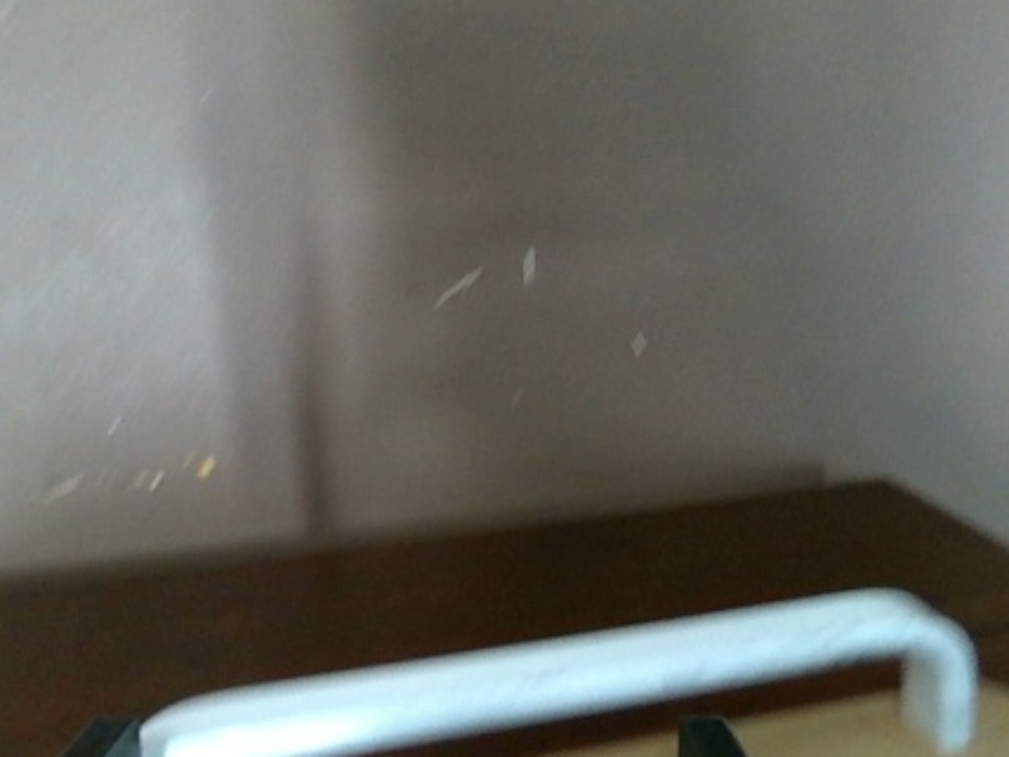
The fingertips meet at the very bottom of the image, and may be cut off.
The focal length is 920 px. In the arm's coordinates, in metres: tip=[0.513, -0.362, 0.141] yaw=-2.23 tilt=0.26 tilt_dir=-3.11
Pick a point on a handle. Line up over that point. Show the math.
Handle: at (262, 727)
Spot straight below the gripper: (409, 739)
Offset right in the picture ≈ -0.026 m
Offset up in the picture ≈ 0.005 m
Picture right, in the arm's axes = (cos(yaw), sin(yaw)) = (cos(-2.23), sin(-2.23)) = (-0.612, -0.790)
Picture up, in the arm's axes = (-sin(yaw), cos(yaw)) = (0.790, -0.612)
Move = offset right × picture right + offset up × picture up = -0.026 × (-0.612, -0.790) + 0.005 × (0.790, -0.612) = (0.020, 0.017) m
Goal = tip + move = (0.513, -0.362) + (0.020, 0.017) = (0.533, -0.345) m
Distance to move = √(0.020² + 0.017²) = 0.026 m
Lined up before moving (within 0.02 m)? 0.026 ≥ 0.02, so no
